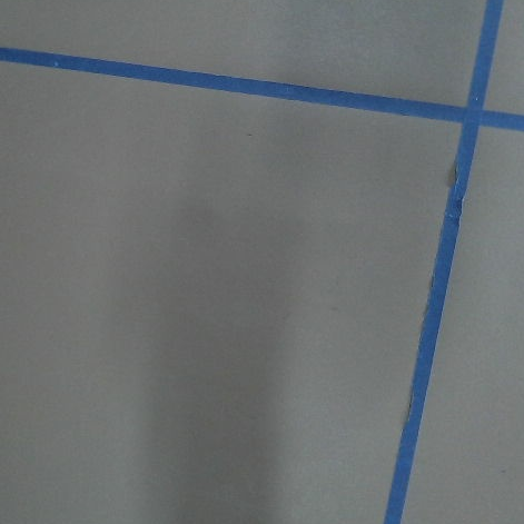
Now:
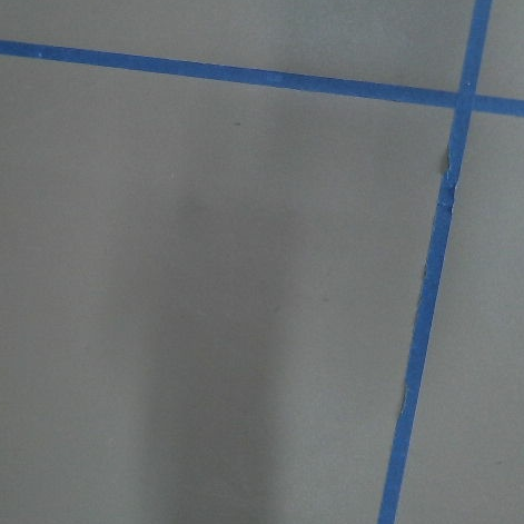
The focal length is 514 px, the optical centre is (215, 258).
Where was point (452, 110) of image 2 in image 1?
[460, 125]
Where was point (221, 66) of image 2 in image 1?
[234, 78]
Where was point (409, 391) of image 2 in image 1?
[415, 399]
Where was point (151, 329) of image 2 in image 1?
[161, 335]
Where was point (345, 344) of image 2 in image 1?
[352, 352]
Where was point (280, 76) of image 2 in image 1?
[292, 88]
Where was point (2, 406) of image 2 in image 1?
[13, 409]
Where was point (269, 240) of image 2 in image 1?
[279, 249]
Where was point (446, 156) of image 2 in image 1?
[454, 169]
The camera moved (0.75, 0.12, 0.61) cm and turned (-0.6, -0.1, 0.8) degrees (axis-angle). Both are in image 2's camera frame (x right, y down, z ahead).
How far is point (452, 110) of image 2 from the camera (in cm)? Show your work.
In image 1: (460, 125)
Lens distortion: small
Without the rotation = (460, 125) rotated by (0.6, 0.1, -0.8) degrees = (460, 116)
Parallax in x = 460 - 452 = 8 px, too small to triangulate
Estimated depth ~ 32.0 cm
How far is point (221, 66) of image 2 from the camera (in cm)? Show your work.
In image 1: (234, 78)
Lens distortion: small
Without the rotation = (234, 78) rotated by (0.6, 0.1, -0.8) degrees = (232, 72)
Parallax in x = 232 - 221 = 11 px
Pixels from centre = 232 - 215 = 17 px
Depth = (focal length * move right - pixels from centre * move ahead) / parallax = (514 * 0.75 - 17 * 0.61) / 11 = (385.5 - 10.37) / 11 = 375.13 / 11 = 34.1 cm
